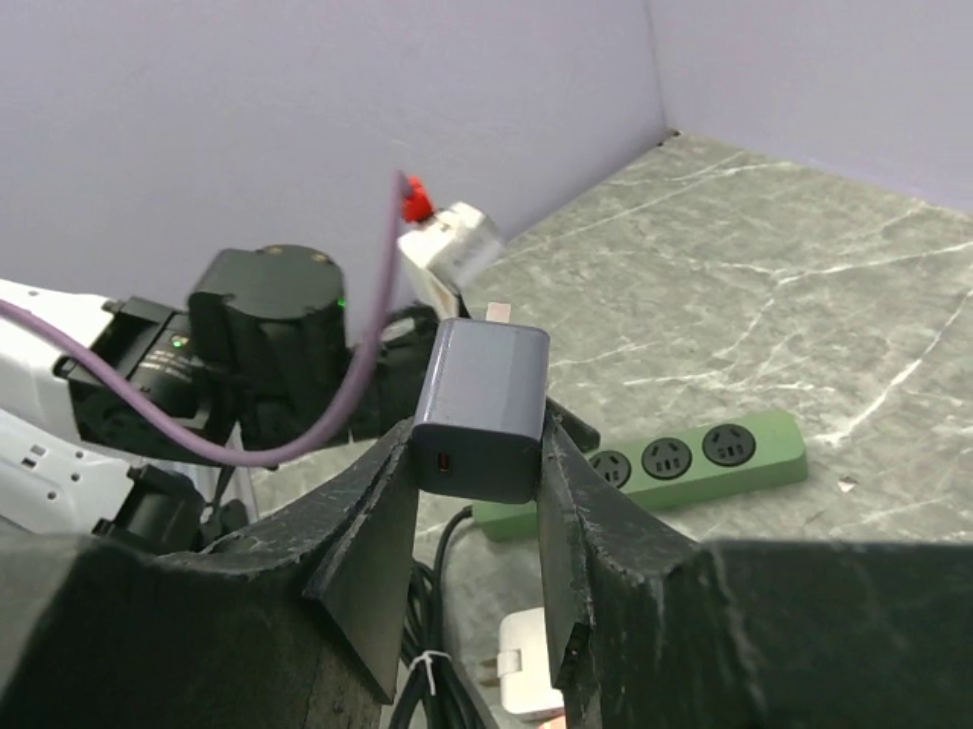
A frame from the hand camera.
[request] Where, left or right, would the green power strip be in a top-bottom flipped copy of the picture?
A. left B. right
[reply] B. right
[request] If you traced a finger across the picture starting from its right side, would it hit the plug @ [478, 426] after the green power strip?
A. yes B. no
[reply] A. yes
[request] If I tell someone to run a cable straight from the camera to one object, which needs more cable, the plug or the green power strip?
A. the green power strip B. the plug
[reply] A. the green power strip
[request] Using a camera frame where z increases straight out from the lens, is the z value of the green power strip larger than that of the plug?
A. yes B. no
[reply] A. yes
